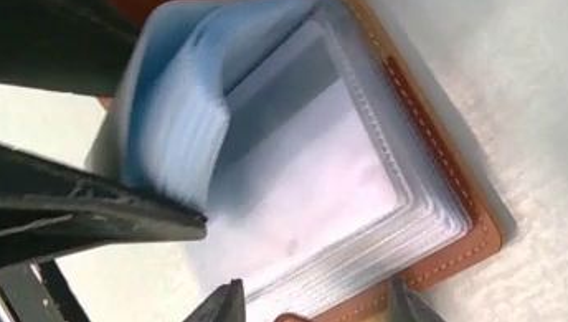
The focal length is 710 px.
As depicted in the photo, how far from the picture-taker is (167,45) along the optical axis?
0.557 feet

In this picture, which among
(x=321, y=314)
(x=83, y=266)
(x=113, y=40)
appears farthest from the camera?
(x=83, y=266)

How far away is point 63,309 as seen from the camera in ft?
1.093

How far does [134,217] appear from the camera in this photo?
0.618ft

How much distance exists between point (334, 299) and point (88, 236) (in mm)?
74

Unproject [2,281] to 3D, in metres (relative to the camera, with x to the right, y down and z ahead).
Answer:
(-0.140, 0.060, 0.357)

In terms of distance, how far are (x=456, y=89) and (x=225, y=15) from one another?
0.198ft

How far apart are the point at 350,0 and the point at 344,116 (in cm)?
3.2

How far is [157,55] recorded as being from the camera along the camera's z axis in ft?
0.558

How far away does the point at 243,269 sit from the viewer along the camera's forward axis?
21.6 cm

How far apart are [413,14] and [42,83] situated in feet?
0.374

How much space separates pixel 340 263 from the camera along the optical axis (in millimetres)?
197

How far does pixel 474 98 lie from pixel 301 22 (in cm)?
4.9

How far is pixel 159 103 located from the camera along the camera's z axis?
17.5 centimetres

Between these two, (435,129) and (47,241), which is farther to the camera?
(47,241)

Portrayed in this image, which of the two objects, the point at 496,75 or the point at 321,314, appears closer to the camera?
the point at 496,75

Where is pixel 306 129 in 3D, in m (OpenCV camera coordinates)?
(0.006, -0.008, 0.193)

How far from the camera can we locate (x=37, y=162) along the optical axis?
17.2 cm

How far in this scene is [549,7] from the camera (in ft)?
0.529

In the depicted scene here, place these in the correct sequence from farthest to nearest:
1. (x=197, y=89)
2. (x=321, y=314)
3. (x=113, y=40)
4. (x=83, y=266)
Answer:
(x=83, y=266) → (x=321, y=314) → (x=113, y=40) → (x=197, y=89)

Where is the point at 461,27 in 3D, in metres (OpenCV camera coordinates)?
(0.044, -0.033, 0.175)

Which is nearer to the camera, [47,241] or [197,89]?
[197,89]

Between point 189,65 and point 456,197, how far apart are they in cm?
7.5
